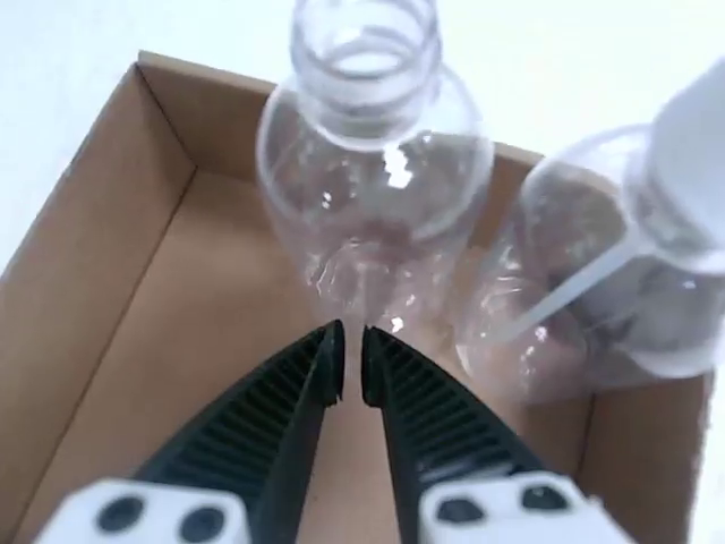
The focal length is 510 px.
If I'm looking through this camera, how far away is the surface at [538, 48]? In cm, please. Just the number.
20.6
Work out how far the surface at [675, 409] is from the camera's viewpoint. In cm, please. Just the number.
12.0
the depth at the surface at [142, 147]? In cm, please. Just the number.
15.5
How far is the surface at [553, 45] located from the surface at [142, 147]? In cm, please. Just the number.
16.1
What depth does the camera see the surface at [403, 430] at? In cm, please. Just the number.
9.8
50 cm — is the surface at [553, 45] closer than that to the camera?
Yep.
